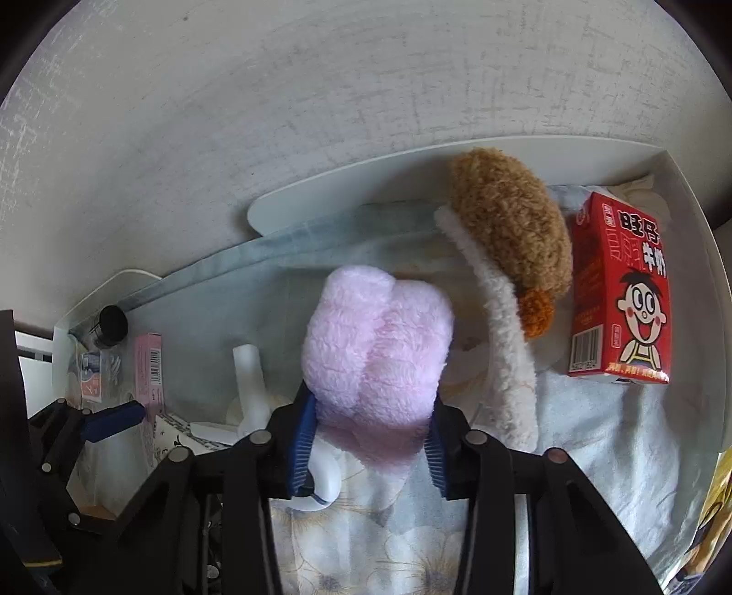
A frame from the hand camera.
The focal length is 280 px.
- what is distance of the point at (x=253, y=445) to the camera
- Looking through the camera, the point at (x=253, y=445) is about 71 millimetres away.
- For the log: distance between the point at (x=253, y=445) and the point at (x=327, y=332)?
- The point at (x=327, y=332) lies at a distance from the point at (x=253, y=445) of about 47 millimetres.
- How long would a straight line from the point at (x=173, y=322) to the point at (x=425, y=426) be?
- The segment joining the point at (x=173, y=322) and the point at (x=425, y=426) has a length of 175 millimetres.
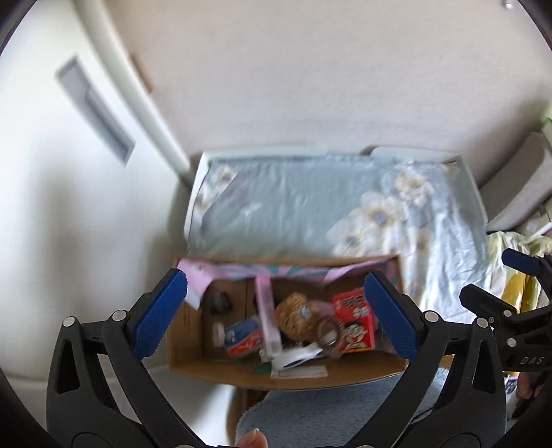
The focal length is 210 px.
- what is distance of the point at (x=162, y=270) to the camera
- Looking through the camera, the point at (x=162, y=270) is about 394 millimetres away.
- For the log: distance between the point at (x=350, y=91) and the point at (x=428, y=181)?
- The point at (x=428, y=181) lies at a distance from the point at (x=350, y=91) of about 283 millimetres.
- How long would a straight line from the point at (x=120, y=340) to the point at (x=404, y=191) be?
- The segment joining the point at (x=120, y=340) and the point at (x=404, y=191) has a length of 498 millimetres.
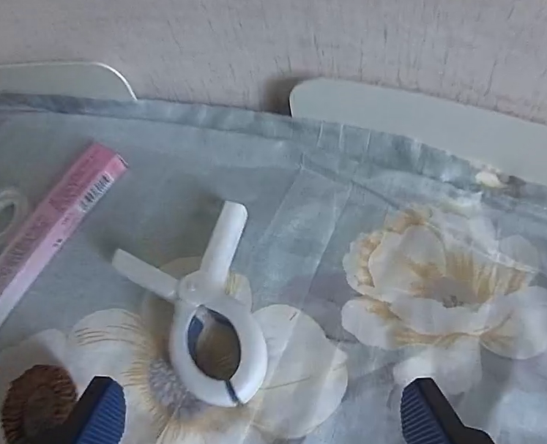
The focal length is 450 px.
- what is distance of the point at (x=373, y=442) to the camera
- Looking through the camera, the point at (x=373, y=442) is about 191 millimetres away.
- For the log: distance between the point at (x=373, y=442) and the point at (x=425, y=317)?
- The point at (x=425, y=317) lies at a distance from the point at (x=373, y=442) of about 67 millimetres.
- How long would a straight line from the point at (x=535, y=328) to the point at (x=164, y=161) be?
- The segment joining the point at (x=535, y=328) and the point at (x=164, y=161) has a length of 237 millimetres.
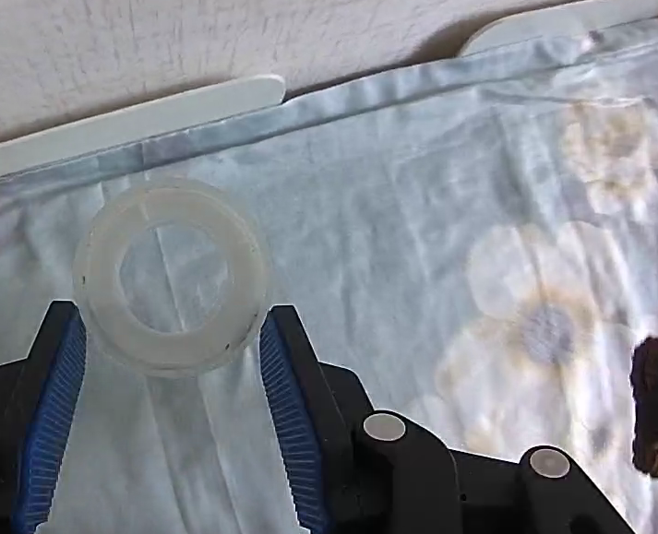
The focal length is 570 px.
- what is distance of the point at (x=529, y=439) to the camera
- Looking through the camera, the point at (x=529, y=439) is about 250 millimetres away.
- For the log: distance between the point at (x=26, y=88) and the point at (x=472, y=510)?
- The point at (x=472, y=510) lies at a distance from the point at (x=26, y=88) of about 181 millimetres.
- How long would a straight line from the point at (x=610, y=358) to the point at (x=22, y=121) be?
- The segment joining the point at (x=610, y=358) and the point at (x=22, y=121) has a length of 294 millimetres.
